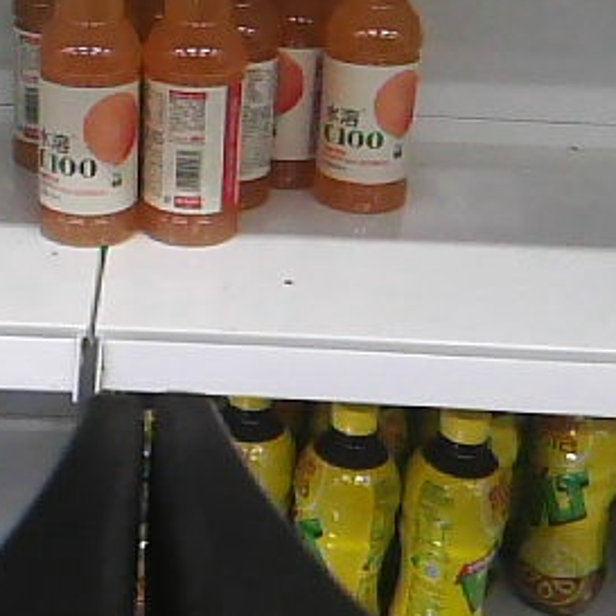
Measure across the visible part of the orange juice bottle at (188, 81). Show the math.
True size ≈ 5.7 cm
Edges: (144, 80), (239, 83)
Apparent size = √((239 − 144)² + (83 − 80)²) = 95 px
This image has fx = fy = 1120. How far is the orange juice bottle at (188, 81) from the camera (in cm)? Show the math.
Distance = focal length × true size ÷ apparent size = 1120 × 5.7 ÷ 95 = 67.2 cm
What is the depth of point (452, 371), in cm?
59.1
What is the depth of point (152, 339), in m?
0.60
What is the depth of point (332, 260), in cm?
68.9
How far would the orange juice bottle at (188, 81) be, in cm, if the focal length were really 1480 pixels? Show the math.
Distance = focal length × true size ÷ apparent size = 1480 × 5.7 ÷ 95 = 88.8 cm
